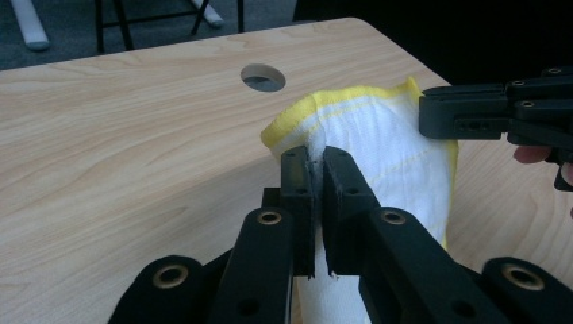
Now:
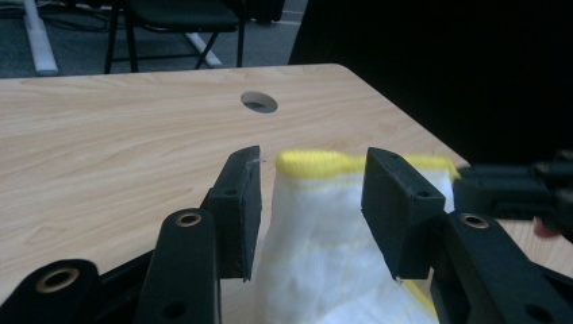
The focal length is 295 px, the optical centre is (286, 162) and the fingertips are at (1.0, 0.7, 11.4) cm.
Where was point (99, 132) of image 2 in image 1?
[68, 141]
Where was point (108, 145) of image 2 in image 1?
[80, 157]
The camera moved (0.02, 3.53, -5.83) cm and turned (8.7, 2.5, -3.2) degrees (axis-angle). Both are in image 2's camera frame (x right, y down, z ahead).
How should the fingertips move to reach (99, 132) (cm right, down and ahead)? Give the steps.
Same point in image 1: (68, 141)
Lens distortion: small
Without the rotation = (68, 141) rotated by (-8.7, -2.5, 3.2) degrees = (48, 173)
Shift in x = 48 - 99 = -51 px
Pixels from centre = 48 - 286 = -238 px
Depth = (focal length × move right - pixels from centre × move ahead) / shift = (295 × 0.02 - (-238) × (-5.83)) / (-51) = (5.9 - 1387.54) / (-51) = -1381.64 / (-51) = 27.1 cm
Right of the camera ≈ -17.4 cm
Down from the camera ≈ -2.7 cm
From the fingertips = (right, down, depth) - fingertips = (-17.4, -2.7, 27.1) - (1.0, 0.7, 11.4) = (-18.4, -3.4, 15.7) cm
Between the fingers? no
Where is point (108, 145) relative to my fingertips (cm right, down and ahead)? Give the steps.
Same point in image 1: (80, 157)
Lens distortion: small
Without the rotation = (80, 157) rotated by (-8.7, -2.5, 3.2) degrees = (58, 190)
Shift in x = 58 - 108 = -50 px
Pixels from centre = 58 - 286 = -228 px
Depth = (focal length × move right - pixels from centre × move ahead) / shift = (295 × 0.02 - (-228) × (-5.83)) / (-50) = (5.9 - 1329.24) / (-50) = -1323.34 / (-50) = 26.5 cm
Right of the camera ≈ -16.2 cm
Down from the camera ≈ -1.6 cm
From the fingertips = (right, down, depth) - fingertips = (-16.2, -1.6, 26.5) - (1.0, 0.7, 11.4) = (-17.2, -2.3, 15.1) cm
Between the fingers? no
